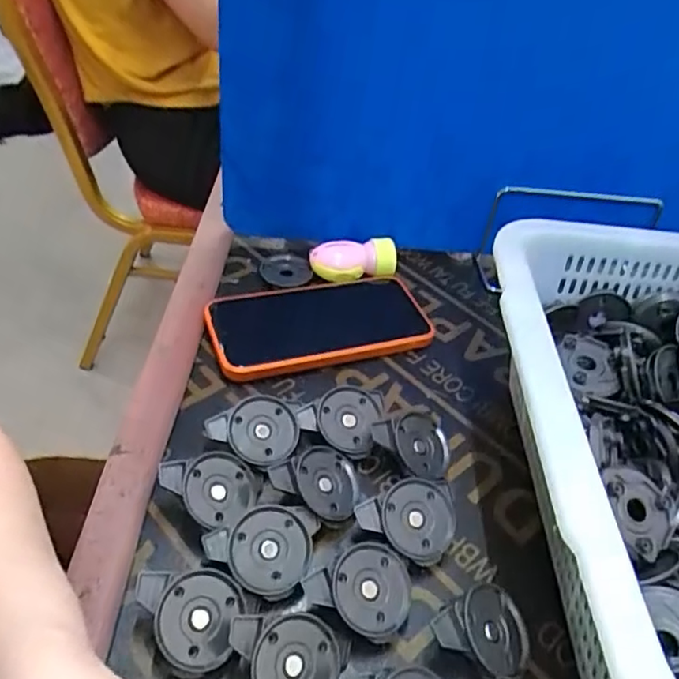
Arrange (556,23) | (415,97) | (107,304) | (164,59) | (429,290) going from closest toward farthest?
(556,23), (415,97), (429,290), (164,59), (107,304)

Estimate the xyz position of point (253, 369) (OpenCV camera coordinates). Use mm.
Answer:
(-59, 21, 414)

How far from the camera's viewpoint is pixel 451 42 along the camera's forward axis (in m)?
0.208

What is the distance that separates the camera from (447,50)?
0.721 ft

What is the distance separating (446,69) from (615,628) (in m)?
0.220

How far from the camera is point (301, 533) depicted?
12.62 inches

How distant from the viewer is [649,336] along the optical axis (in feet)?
1.227

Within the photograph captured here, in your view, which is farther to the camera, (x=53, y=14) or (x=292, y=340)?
(x=53, y=14)

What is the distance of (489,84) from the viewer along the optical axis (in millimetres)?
271

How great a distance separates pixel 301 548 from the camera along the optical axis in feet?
1.042

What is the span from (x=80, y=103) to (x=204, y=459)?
3.530ft

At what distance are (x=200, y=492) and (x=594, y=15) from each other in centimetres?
28.7

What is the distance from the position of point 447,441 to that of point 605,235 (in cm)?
16.4

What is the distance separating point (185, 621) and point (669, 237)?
36.0 cm

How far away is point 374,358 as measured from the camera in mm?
451

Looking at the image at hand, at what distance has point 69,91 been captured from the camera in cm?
110.7

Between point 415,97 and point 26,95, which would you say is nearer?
point 415,97

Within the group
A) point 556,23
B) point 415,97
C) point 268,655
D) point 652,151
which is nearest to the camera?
point 556,23

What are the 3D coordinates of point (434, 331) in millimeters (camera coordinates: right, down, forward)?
(74, -6, 474)

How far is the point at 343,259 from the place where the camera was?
1.671ft

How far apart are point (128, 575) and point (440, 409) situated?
0.221 metres

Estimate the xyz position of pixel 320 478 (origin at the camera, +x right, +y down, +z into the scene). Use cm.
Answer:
(-1.1, 7.9, 34.8)
